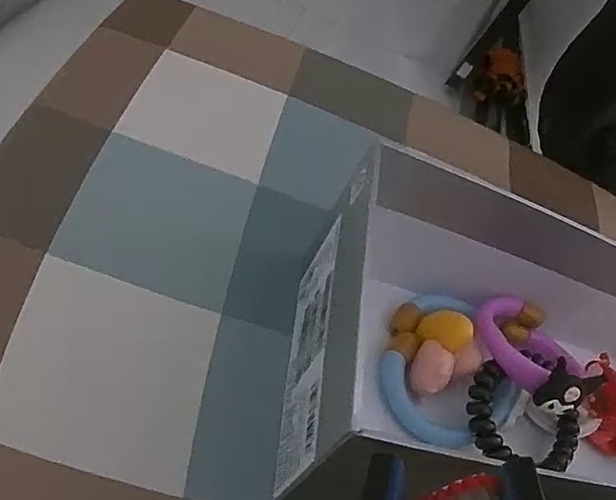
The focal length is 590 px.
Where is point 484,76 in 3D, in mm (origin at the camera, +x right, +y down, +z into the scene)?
(336, -355, 1106)

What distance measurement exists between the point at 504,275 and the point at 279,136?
113mm

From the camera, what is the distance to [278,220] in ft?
0.740

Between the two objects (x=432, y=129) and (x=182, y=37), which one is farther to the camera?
(x=432, y=129)

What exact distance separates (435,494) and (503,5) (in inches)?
43.93

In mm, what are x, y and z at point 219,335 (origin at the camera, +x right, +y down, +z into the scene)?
(-29, 27, 188)

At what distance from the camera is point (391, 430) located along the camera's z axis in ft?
0.611

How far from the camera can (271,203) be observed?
230mm

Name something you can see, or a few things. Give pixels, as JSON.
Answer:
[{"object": "purple ring", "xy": [512, 336]}]

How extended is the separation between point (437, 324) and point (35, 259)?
0.454ft

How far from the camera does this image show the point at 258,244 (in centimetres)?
21.6

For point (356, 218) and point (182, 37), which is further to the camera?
point (182, 37)

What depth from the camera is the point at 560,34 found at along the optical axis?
105.0 centimetres

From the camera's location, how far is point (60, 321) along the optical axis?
170mm

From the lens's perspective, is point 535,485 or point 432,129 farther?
point 432,129

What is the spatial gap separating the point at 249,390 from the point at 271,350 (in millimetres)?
17

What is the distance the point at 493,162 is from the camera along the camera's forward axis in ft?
1.006

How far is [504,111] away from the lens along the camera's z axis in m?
1.102
